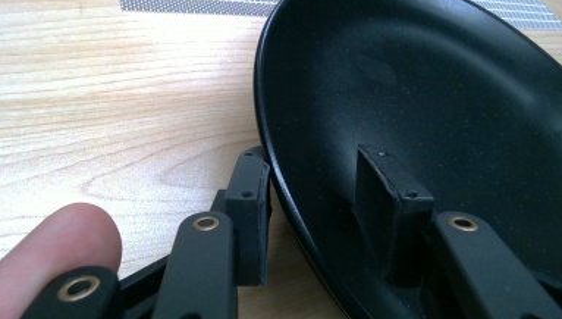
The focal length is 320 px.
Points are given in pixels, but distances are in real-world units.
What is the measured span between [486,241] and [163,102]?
0.451ft

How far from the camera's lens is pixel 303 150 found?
0.12m

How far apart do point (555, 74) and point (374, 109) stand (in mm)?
121

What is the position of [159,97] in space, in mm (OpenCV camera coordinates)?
(-58, -29, 151)

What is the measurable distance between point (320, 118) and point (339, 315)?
84 mm

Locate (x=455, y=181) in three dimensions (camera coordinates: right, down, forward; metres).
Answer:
(0.094, 0.012, 0.170)

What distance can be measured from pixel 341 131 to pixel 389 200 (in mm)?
78

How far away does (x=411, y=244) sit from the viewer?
0.07 meters

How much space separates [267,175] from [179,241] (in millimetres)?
31

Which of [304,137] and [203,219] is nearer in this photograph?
[203,219]

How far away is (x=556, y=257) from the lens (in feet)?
0.51

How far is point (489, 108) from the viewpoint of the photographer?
0.20 metres

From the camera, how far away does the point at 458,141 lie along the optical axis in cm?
18.2

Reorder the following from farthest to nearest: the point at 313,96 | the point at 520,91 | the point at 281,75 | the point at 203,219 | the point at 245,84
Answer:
1. the point at 520,91
2. the point at 245,84
3. the point at 313,96
4. the point at 281,75
5. the point at 203,219

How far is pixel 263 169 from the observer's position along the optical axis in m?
0.09

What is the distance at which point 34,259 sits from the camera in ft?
0.19

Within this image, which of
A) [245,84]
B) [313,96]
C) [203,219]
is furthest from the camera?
[245,84]

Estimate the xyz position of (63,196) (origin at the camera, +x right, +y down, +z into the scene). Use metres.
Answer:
(-0.081, 0.014, 0.119)

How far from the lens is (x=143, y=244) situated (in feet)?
0.39

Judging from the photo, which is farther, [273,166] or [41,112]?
[41,112]

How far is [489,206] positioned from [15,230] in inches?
8.25

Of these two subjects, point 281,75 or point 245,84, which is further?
point 245,84

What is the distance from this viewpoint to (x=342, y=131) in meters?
0.15
